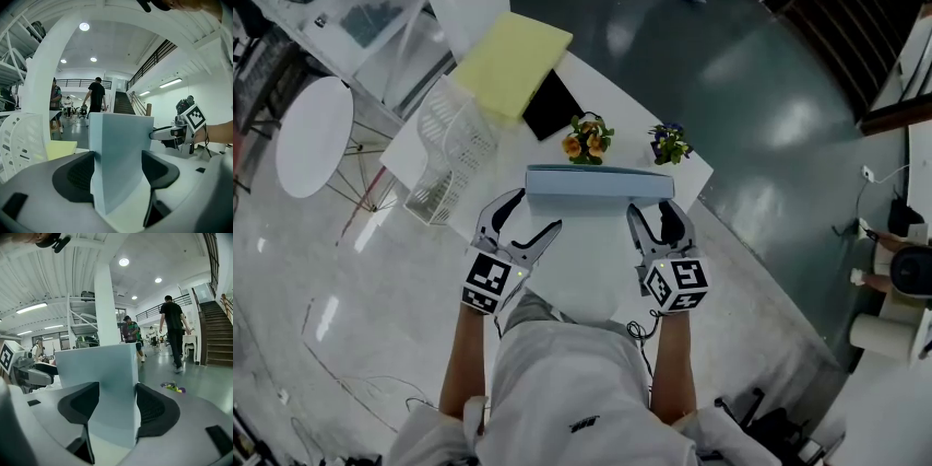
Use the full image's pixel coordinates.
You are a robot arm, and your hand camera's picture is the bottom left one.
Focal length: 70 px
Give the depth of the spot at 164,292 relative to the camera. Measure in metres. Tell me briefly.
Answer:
4.30 meters from the camera.
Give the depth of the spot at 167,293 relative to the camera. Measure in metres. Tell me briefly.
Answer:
4.11 meters from the camera.
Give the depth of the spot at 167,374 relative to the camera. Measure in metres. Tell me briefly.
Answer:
1.33 meters from the camera.
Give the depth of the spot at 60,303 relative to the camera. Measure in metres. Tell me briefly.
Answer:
1.90 meters from the camera.
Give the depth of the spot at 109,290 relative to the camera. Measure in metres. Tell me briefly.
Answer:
0.95 meters from the camera.
